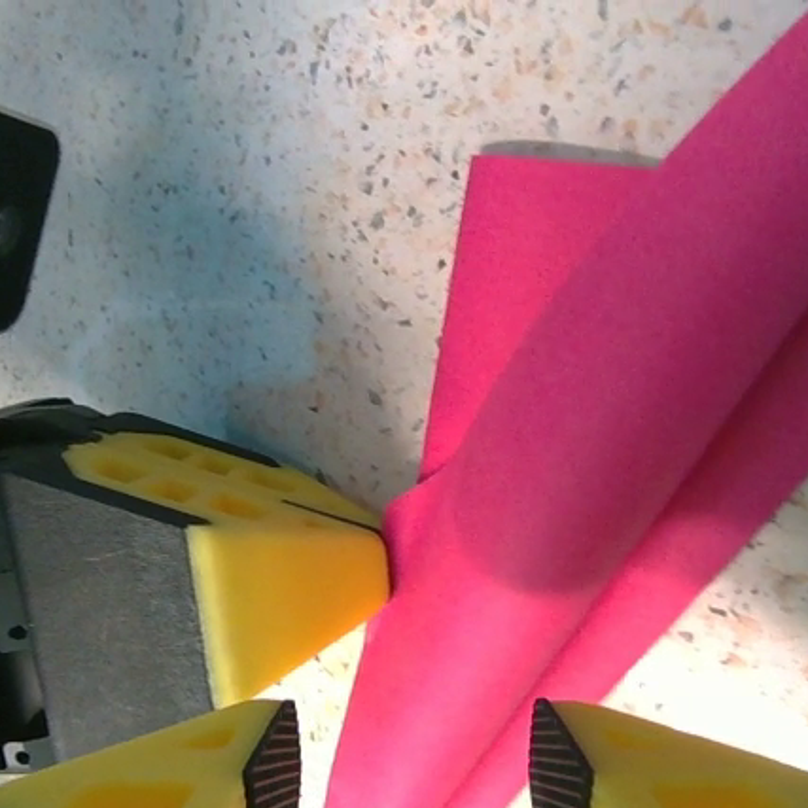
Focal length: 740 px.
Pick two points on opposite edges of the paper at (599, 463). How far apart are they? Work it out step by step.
Actual span ≈ 6.2 cm
Edges: (446, 325), (718, 570)
Span in pixels = √((718 − 446)² + (570 − 325)²) = 366 px
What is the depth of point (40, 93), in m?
0.239
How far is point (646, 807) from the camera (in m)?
0.064
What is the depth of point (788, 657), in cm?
10.5
